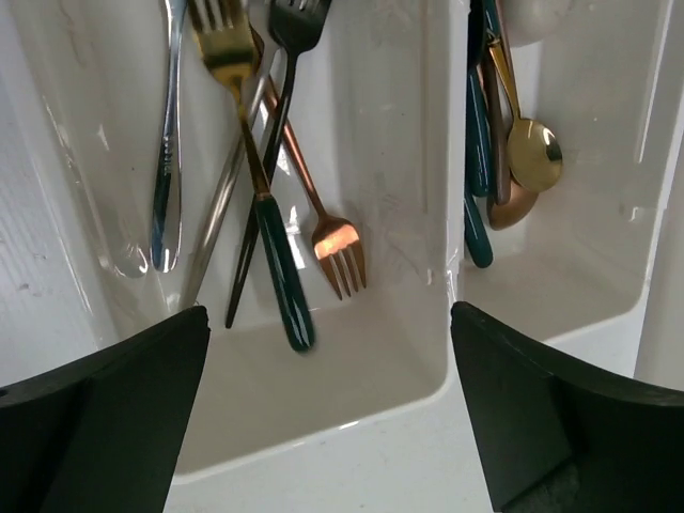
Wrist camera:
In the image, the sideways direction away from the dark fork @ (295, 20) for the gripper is right.
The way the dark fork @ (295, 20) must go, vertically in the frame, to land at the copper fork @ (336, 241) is down.
